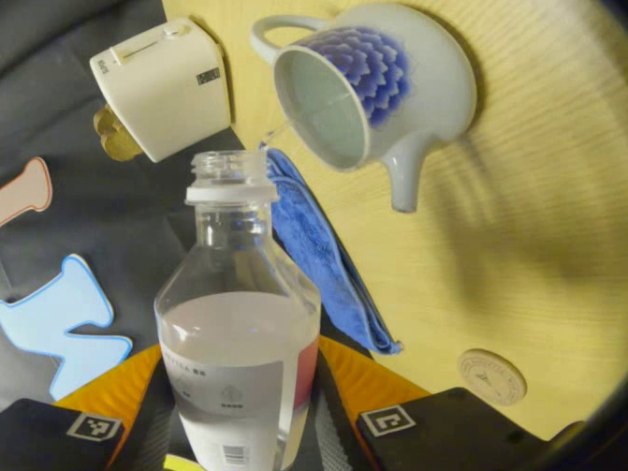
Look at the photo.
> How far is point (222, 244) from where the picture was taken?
8.7cm
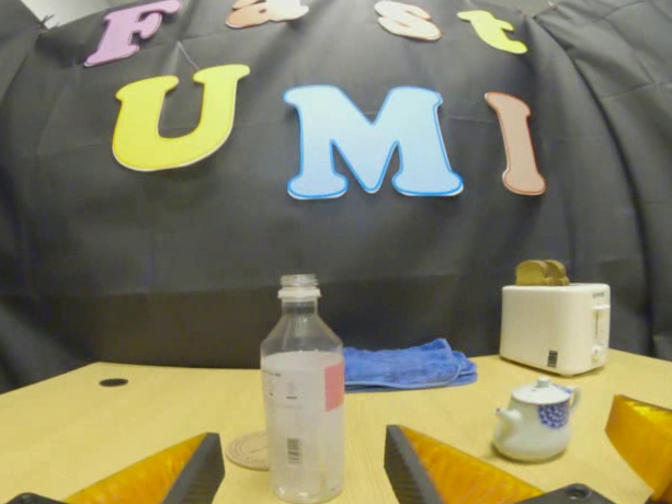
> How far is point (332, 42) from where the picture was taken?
70.9cm
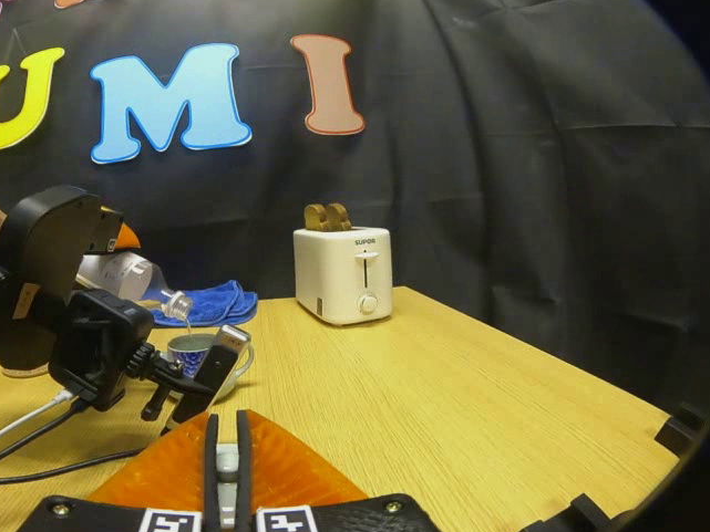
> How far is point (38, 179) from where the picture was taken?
50.8cm
